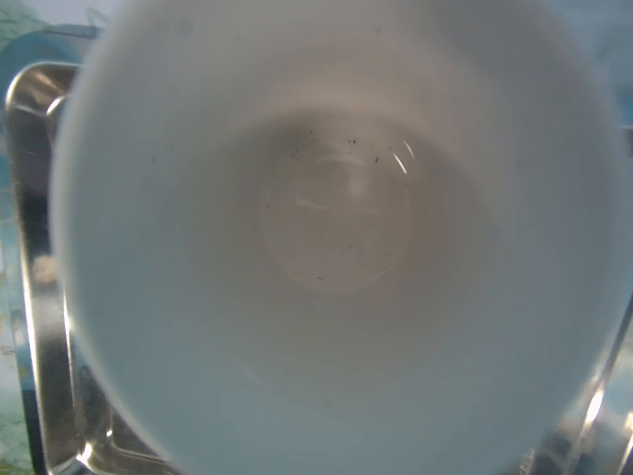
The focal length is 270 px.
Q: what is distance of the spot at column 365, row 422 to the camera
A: In camera coordinates, the spot at column 365, row 422 has a depth of 2.7 in.
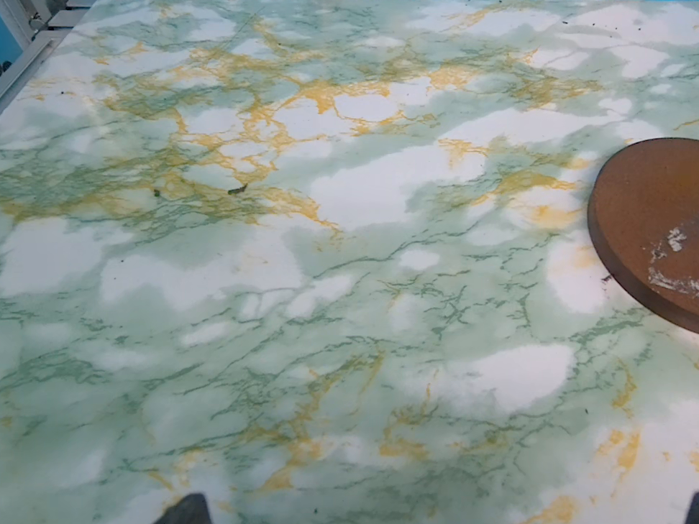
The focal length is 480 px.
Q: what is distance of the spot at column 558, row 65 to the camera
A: In camera coordinates, the spot at column 558, row 65 has a depth of 11.9 in.
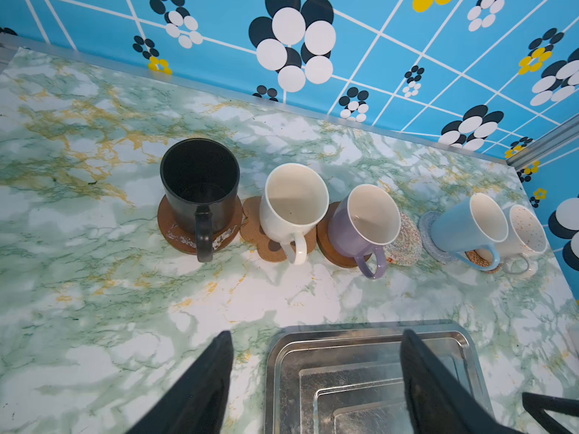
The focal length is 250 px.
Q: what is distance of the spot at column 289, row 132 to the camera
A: In camera coordinates, the spot at column 289, row 132 has a depth of 18.9 in.
